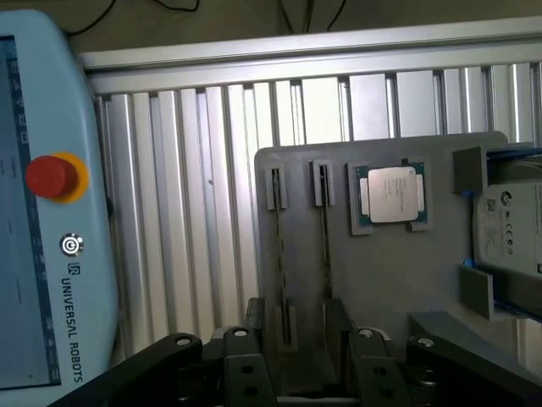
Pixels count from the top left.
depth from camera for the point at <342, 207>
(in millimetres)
approx. 271 mm

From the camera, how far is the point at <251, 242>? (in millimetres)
approx. 283 mm

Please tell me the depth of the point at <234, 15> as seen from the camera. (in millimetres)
approx. 1117 mm

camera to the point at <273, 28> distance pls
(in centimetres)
approx. 111.0 cm

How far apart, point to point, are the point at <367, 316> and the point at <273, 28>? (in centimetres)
approx. 108.6 cm

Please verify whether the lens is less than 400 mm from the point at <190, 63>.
yes

